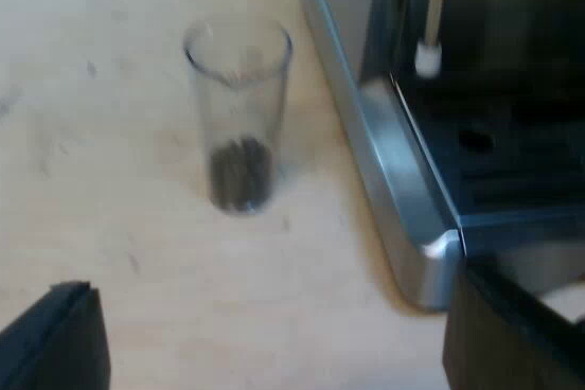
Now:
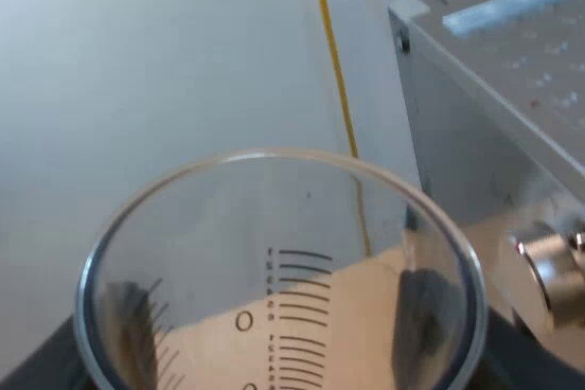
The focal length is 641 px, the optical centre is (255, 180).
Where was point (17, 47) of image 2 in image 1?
out of view
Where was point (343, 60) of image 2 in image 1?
out of view
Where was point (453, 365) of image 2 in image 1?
on the gripper
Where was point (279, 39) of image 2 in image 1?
out of view
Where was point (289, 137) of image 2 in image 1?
out of view
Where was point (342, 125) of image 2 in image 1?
out of view
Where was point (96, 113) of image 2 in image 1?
out of view
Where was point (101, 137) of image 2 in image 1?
out of view
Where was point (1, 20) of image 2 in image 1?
out of view
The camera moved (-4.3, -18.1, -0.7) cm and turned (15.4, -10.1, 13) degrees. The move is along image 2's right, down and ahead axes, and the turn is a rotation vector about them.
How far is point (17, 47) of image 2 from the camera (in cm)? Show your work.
Same point in image 1: out of view, so can't triangulate
Depth ≈ 91.7 cm
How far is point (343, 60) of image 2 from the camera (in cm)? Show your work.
Same point in image 1: out of view, so can't triangulate
Depth ≈ 101.8 cm
